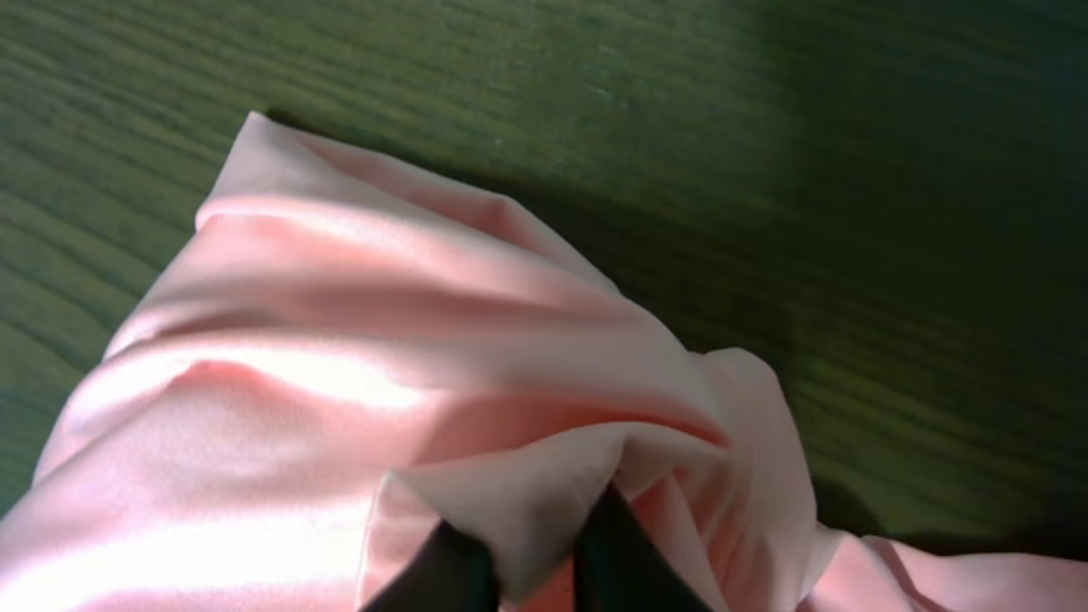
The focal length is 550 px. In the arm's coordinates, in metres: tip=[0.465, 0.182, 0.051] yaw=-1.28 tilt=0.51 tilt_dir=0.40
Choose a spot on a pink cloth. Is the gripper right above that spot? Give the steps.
Pink cloth: at (383, 368)
Spot straight below the gripper: (537, 505)
Gap right in the picture ≈ -0.038 m
Gap up in the picture ≈ 0.022 m
Picture right, in the arm's axes = (cos(yaw), sin(yaw)) = (cos(-1.28), sin(-1.28)) = (0.287, -0.958)
Picture up, in the arm's axes = (-sin(yaw), cos(yaw)) = (0.958, 0.287)
Move = gap right × picture right + gap up × picture up = -0.038 × (0.287, -0.958) + 0.022 × (0.958, 0.287) = (0.010, 0.043) m
Target = tip + move = (0.465, 0.182) + (0.010, 0.043) = (0.475, 0.225) m
Length of the move = √(0.010² + 0.043²) = 0.044 m
Lined up (within 0.02 m)? 0.044 ≥ 0.02, so no
